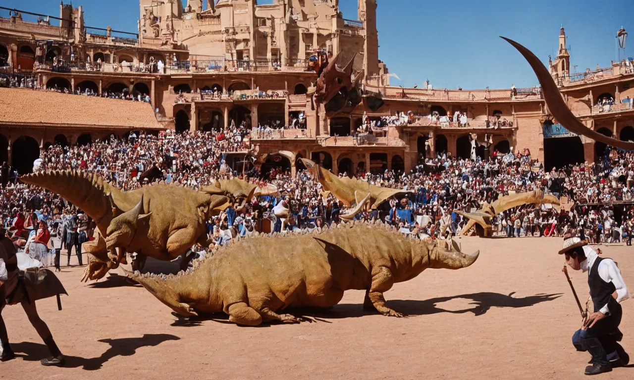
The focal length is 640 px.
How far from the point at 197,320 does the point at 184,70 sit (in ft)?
138

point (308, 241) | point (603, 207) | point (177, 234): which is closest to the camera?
point (308, 241)

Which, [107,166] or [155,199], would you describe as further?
[107,166]

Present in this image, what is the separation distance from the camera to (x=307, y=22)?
197ft

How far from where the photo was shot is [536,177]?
3550 cm

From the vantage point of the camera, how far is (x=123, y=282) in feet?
45.0

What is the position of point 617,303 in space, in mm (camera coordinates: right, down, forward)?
(3049, 1149, 6508)

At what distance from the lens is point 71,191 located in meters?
12.9

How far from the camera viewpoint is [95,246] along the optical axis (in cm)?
1266

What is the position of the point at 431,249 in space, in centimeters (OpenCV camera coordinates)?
(194, 100, 1083)

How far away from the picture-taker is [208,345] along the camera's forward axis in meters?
8.47

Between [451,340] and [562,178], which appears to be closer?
[451,340]

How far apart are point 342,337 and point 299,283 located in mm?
1210

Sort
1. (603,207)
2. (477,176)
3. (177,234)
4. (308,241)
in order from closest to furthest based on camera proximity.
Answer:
(308,241), (177,234), (603,207), (477,176)

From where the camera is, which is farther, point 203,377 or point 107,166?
point 107,166

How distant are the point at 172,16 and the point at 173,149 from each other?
97.0 ft

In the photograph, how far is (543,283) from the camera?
43.6 ft

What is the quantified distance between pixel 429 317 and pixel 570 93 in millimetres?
41217

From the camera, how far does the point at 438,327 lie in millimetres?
9492

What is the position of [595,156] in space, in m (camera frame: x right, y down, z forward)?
(18.20, -2.22, 41.88)

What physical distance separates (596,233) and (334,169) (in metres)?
18.9

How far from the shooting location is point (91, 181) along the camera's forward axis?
1323 centimetres

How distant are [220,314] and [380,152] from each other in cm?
3094
